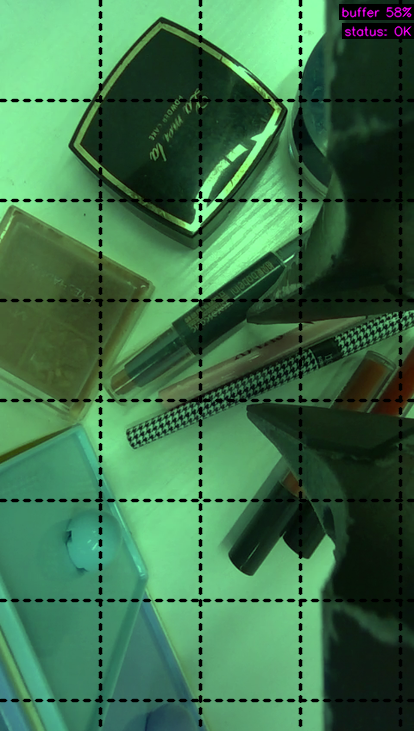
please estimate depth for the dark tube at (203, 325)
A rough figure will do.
6 inches
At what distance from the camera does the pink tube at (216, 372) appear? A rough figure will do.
6 inches
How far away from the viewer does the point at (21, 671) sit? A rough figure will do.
3 inches
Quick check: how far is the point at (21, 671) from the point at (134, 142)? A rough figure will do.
6 inches
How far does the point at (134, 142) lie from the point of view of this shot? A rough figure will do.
6 inches
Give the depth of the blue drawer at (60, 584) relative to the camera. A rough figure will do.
4 inches
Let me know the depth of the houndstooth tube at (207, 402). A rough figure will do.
6 inches
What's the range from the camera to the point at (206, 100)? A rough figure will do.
5 inches
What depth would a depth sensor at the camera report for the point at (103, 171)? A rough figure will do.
6 inches
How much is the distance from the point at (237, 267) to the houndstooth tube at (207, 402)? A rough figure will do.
2 inches
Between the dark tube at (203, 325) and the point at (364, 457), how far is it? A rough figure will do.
4 inches
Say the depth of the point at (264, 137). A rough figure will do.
6 inches
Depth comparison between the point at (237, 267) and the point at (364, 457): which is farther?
The point at (237, 267)
